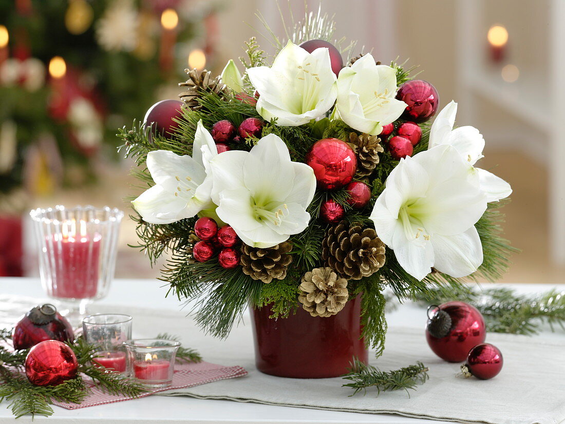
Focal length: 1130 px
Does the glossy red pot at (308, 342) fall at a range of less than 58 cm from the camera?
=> No
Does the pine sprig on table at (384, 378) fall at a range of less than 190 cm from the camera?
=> Yes
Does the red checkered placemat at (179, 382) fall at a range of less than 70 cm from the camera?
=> No
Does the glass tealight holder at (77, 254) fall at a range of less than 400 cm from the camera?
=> Yes
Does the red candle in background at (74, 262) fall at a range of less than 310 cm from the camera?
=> Yes
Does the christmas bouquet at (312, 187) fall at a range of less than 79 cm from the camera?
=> No
